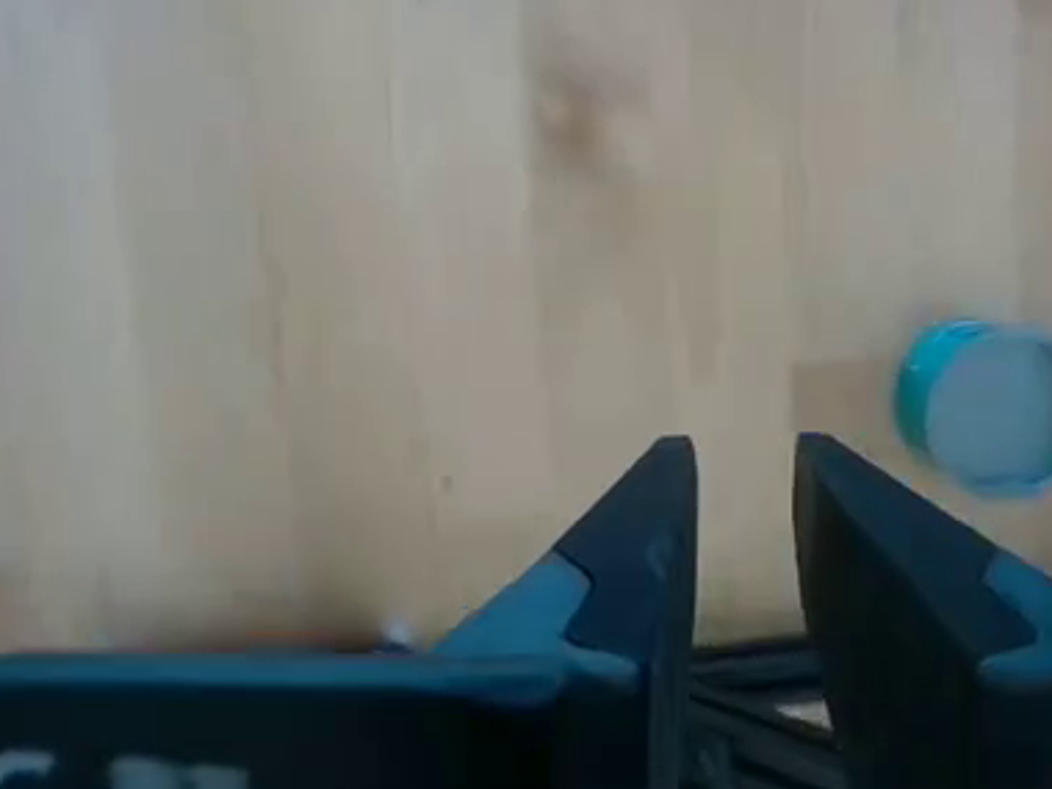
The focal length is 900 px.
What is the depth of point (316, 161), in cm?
31.4
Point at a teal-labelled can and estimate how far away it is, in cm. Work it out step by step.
Location: (992, 391)
Opposite edges: (991, 322), (991, 496)
Apparent span = 496 − 322 = 174 px
Physical span ≈ 6.5 cm
Depth = focal length × physical span / apparent span = 900 × 6.5 / 174 = 33.6 cm
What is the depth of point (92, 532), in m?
0.32
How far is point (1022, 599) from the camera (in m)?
0.07
